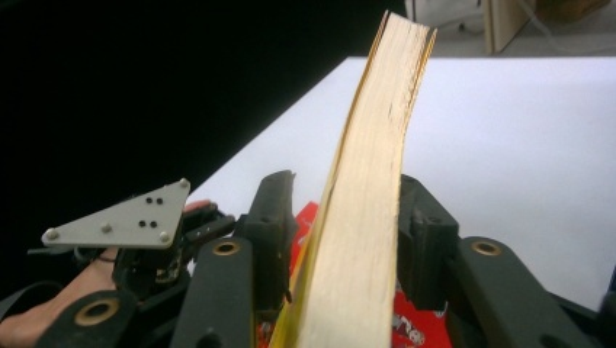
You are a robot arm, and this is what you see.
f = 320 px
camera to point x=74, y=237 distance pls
~19.4 cm
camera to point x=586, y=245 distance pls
~22.0 cm
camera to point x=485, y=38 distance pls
~156.3 cm
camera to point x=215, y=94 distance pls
~121.6 cm
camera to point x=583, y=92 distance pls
~31.6 cm
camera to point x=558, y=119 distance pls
~30.5 cm
